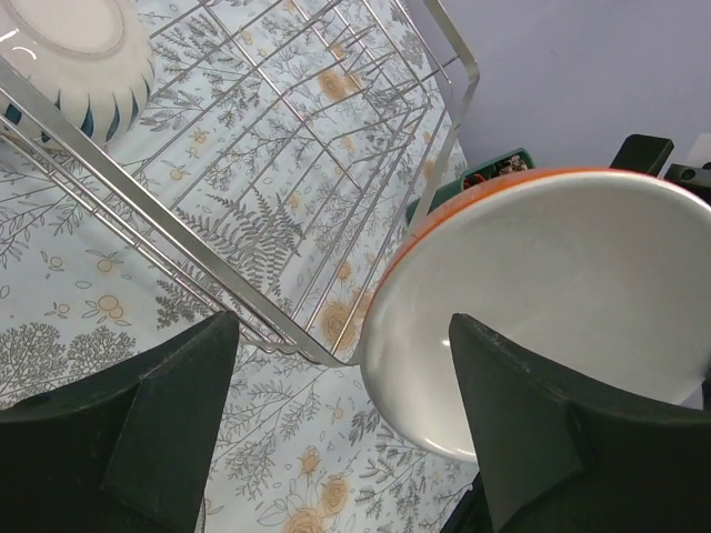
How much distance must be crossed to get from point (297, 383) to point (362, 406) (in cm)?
7.8

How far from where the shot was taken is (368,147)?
49.6cm

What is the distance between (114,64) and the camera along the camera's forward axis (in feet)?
0.754

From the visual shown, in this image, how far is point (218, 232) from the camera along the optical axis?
337mm

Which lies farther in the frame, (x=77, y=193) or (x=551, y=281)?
(x=77, y=193)

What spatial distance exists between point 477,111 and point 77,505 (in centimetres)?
70.1

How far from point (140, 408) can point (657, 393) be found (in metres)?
0.168

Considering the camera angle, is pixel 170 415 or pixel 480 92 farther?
pixel 480 92

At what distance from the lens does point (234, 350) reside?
147mm

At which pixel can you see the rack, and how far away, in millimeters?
(279, 167), 396 millimeters

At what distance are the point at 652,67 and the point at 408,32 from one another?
1.038 feet

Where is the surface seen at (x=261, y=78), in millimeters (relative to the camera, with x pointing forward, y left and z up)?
(406, 80, 180)

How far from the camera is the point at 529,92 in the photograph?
2.007 feet

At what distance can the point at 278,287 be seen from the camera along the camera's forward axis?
1.197 ft

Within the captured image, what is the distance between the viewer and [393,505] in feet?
1.302

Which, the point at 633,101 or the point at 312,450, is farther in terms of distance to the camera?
the point at 633,101

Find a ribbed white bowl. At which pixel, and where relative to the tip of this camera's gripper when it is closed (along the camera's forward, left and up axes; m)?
[67, 50], offset (0.062, 0.136, 0.126)

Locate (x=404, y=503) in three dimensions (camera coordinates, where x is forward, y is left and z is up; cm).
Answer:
(40.7, -5.5, -21.9)

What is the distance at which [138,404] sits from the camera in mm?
80
